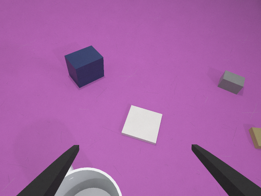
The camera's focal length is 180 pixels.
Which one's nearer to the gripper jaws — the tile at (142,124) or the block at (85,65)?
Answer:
The tile
